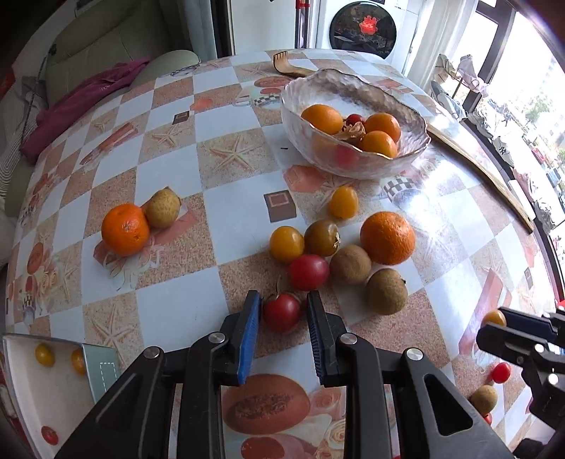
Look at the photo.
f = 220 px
I'm trying to figure out if the point at (194, 112) or the point at (156, 332) is closer to the camera. Which? Use a full sentence. Answer: For the point at (194, 112) versus the point at (156, 332), closer to the camera is the point at (156, 332).
Locate a red cherry tomato with one point. Write 'n/a' for anything that's not in the picture. Answer: (281, 311)
What distance is the point at (259, 378) from the camera at in inches? Roughly is fine. Use a full sentence. Answer: From where the picture was taken, the point at (259, 378) is about 4 in away.
